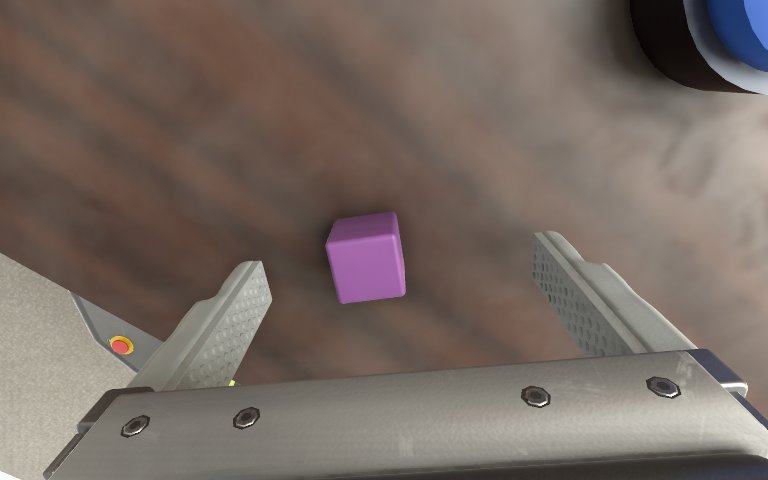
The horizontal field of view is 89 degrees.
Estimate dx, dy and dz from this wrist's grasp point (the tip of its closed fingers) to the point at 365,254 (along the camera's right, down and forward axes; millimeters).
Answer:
(-12, -6, -13)

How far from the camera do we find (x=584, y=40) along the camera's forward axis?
0.144 meters

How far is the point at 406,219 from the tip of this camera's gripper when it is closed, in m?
0.024

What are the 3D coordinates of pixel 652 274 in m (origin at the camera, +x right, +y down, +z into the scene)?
(0.125, 0.016, 0.182)

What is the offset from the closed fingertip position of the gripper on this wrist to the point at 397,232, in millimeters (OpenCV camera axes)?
(0, -15, -5)

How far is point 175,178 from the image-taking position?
169 millimetres

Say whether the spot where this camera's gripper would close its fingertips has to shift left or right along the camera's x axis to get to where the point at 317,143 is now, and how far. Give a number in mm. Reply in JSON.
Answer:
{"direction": "left", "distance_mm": 33}

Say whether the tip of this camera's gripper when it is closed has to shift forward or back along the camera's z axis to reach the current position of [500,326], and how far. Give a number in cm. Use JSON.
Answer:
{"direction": "forward", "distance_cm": 3.2}

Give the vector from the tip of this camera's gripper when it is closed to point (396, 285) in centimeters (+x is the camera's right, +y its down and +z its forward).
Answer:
(0.0, 0.7, -0.8)

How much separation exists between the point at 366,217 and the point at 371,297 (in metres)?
0.035

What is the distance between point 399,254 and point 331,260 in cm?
2.7

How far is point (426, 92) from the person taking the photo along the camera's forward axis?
15.3 cm

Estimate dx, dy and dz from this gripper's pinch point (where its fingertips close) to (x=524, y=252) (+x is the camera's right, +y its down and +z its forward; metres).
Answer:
(0.059, -0.006, 0.016)

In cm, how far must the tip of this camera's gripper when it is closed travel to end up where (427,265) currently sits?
2.5

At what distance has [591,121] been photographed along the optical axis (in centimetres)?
15.6

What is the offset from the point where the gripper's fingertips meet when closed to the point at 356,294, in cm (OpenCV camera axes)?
(-1.6, 1.0, -0.6)

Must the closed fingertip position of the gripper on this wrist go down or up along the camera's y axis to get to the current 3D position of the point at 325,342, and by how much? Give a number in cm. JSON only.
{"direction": "down", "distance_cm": 4.1}

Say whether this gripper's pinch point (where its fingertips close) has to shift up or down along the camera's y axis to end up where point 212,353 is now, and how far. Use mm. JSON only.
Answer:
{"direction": "down", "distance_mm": 22}

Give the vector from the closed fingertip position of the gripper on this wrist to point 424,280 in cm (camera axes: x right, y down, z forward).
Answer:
(1.4, 0.8, 2.3)

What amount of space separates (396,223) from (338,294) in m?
0.037
